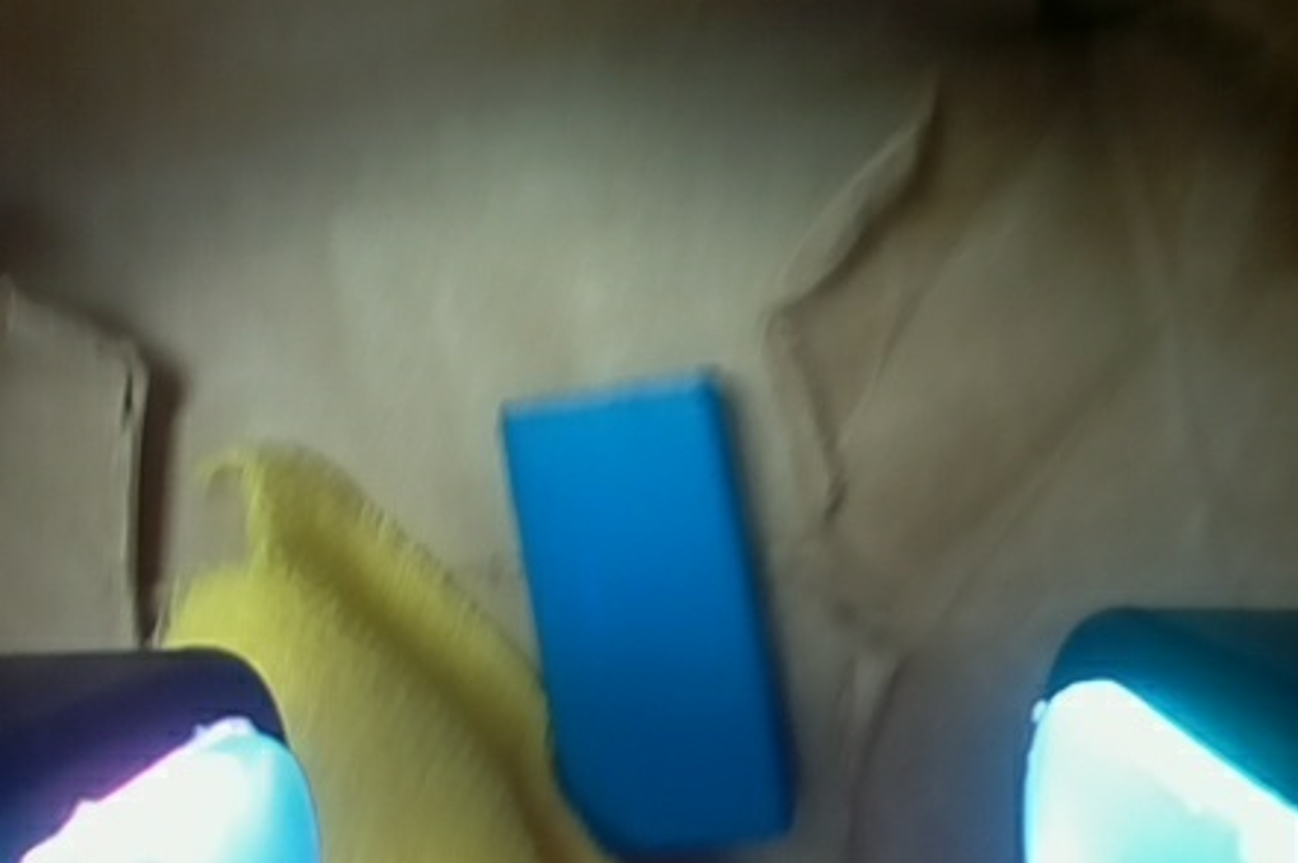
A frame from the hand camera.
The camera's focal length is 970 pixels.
Compute the real length of the blue block seen at (624, 474).
=> Physically, the blue block seen at (624, 474) is about 2.3 inches in length.
Planning a pinch grasp: is the blue block seen at (624, 474) narrower than the 3 inches finger gap?
=> Yes.
How far does the camera sit from the blue block seen at (624, 474)?
=> The blue block seen at (624, 474) is at a depth of 5.0 inches.
